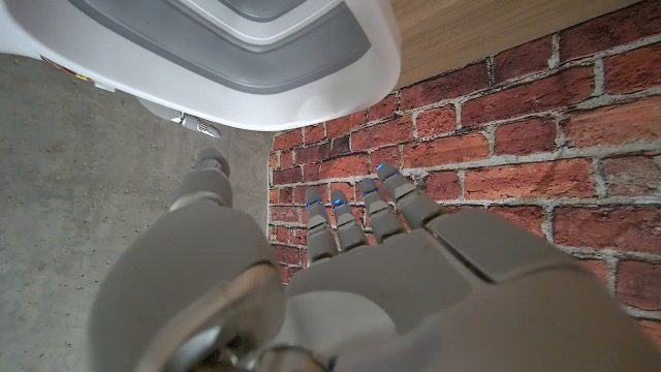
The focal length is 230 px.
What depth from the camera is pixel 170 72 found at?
8.12 inches

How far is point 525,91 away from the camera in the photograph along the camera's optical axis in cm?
40.9

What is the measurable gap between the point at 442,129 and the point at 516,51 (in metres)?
0.168

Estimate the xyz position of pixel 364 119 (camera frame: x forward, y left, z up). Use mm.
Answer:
(647, -109, 189)

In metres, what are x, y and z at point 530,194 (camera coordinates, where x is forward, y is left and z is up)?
(0.396, -0.353, -0.004)

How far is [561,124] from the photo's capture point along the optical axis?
1.223ft

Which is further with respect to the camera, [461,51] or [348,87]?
[461,51]

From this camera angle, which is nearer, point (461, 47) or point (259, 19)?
point (259, 19)

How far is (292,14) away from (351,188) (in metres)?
0.458

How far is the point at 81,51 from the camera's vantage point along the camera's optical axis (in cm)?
15.7

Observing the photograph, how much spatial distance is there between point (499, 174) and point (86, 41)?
0.562 metres

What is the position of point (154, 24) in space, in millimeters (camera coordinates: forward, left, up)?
(193, 144, 130)

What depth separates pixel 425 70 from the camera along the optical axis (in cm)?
49.6

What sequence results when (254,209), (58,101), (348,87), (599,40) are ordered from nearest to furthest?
(348,87)
(599,40)
(58,101)
(254,209)

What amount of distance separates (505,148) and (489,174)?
0.049 meters

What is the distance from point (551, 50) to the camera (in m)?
0.389

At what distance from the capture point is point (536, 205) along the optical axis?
15.30 inches

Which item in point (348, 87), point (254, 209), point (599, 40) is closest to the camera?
point (348, 87)

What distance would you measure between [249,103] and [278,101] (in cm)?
3.5

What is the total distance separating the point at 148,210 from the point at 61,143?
0.681 feet

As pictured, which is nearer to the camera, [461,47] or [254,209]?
[461,47]

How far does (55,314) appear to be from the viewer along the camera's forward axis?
48.5 cm

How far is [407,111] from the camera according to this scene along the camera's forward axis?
56.2 centimetres
